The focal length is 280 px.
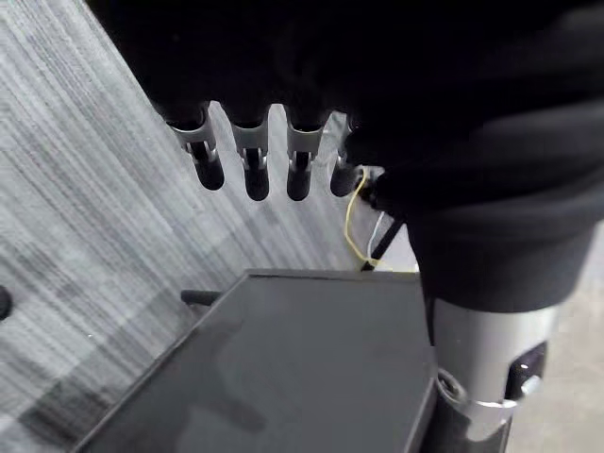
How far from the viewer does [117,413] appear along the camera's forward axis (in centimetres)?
39.0

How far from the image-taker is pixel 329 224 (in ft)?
3.140

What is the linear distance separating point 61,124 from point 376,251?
0.970 m

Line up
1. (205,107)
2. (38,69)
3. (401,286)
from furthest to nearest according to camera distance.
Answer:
(38,69) > (401,286) > (205,107)

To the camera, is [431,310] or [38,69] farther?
[38,69]

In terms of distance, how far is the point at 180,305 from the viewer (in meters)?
0.647

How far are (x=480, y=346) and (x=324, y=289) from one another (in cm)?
27.6

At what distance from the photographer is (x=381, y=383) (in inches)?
8.27

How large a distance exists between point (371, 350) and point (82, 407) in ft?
1.948

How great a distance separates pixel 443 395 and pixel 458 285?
5.5 cm

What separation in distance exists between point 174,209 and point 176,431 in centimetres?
46.5

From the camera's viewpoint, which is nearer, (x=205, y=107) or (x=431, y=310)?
(x=431, y=310)

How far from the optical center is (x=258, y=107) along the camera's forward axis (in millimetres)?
92

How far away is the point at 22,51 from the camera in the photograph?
475 mm

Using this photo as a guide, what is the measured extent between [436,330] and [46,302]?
0.651 metres

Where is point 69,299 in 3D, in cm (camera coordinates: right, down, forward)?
(-43.4, 11.7, 51.9)

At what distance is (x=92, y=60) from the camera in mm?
542

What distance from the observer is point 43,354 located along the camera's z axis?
49.3 cm

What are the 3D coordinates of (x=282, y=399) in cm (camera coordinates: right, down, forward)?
(-2.3, 14.1, 24.7)

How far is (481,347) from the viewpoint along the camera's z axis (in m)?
0.073

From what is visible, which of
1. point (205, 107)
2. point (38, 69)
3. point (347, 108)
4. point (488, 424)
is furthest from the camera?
point (38, 69)

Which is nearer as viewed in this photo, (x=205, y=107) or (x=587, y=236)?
(x=587, y=236)

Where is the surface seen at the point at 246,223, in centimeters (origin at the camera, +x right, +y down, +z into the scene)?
(-16.7, -3.1, 75.8)
